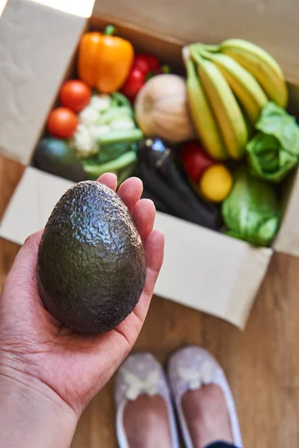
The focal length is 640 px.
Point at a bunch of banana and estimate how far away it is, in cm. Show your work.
Pixel: (229, 92)
Endpoints: (219, 158), (238, 39)
Size in the image = √((238 - 219)² + (158 - 39)²) = 121 px
Physical size ≈ 19.2 cm
Distance = focal length · physical size / size in the image = 640 · 19.2 / 121 = 101.6 cm
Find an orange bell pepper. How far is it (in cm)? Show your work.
Pixel: (105, 60)
Endpoints: (101, 33), (108, 92)
Size in the image = √((108 - 101)² + (92 - 33)²) = 59 px
Physical size ≈ 9.9 cm
Distance = focal length · physical size / size in the image = 640 · 9.9 / 59 = 107.4 cm
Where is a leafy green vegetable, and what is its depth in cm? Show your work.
Pixel: (251, 210)
Endpoints: (243, 168), (259, 245)
Size in the image = √((259 - 243)² + (245 - 168)²) = 79 px
Physical size ≈ 12.5 cm
Distance = focal length · physical size / size in the image = 640 · 12.5 / 79 = 101.3 cm
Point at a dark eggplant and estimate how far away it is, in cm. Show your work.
Pixel: (173, 184)
Endpoints: (139, 145), (212, 228)
Size in the image = √((212 - 139)² + (228 - 145)²) = 111 px
Physical size ≈ 18.2 cm
Distance = focal length · physical size / size in the image = 640 · 18.2 / 111 = 104.9 cm
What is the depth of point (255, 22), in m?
1.03
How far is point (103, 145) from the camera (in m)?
1.05
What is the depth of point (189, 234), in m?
0.98
